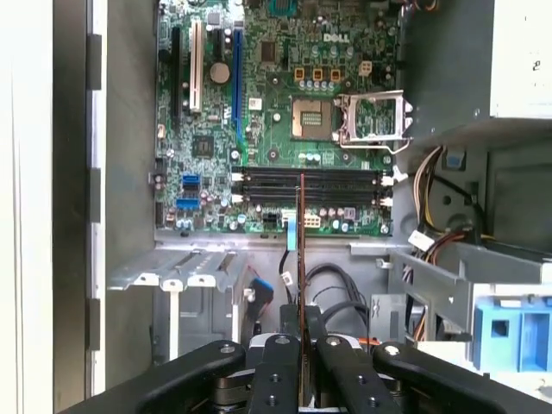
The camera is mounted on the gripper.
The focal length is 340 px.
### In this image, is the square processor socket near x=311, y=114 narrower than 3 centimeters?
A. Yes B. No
B.

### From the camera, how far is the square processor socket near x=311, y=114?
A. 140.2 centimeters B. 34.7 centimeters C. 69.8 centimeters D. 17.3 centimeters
B.

